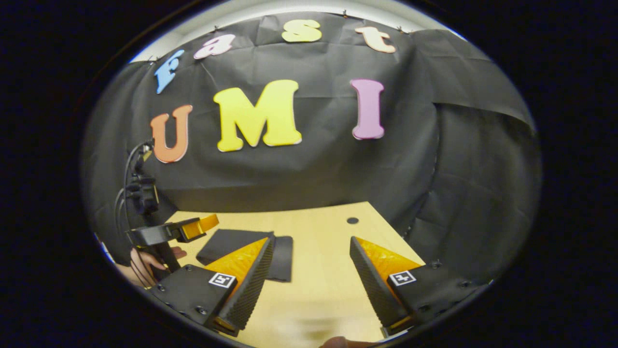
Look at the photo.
What's the length of the vector from point (429, 194) to point (350, 132), in m?

0.625 m.

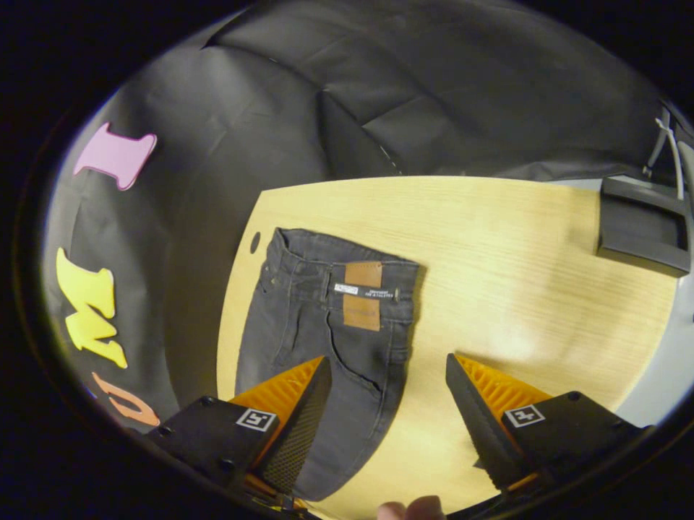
What's the length of the vector from point (420, 245) to point (379, 216), in m?

0.057 m.

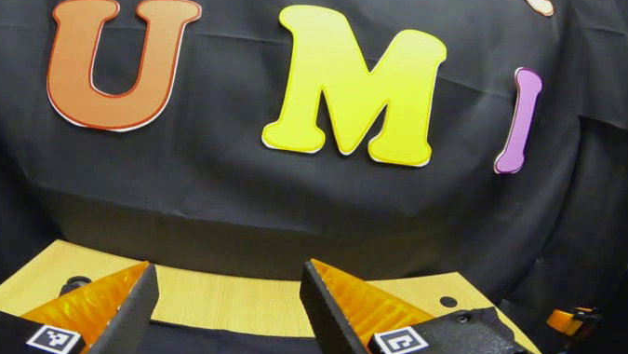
What's the length of the vector from point (471, 80) to point (404, 258), in m?

0.502 m.

